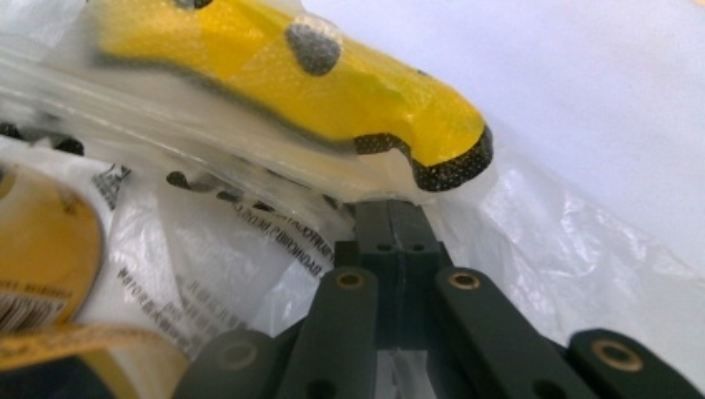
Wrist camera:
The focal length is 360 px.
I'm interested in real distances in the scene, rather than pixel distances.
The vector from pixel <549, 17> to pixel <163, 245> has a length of 17.2 cm.
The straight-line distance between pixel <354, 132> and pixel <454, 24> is 9.2 cm.
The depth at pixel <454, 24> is 15.7 cm.
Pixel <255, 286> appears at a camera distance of 9.7 cm.
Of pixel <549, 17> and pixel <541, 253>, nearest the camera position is pixel <541, 253>.
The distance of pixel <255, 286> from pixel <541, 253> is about 10.2 cm.
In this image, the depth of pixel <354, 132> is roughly 10.1 cm.
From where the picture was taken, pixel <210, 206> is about 10.6 cm away.
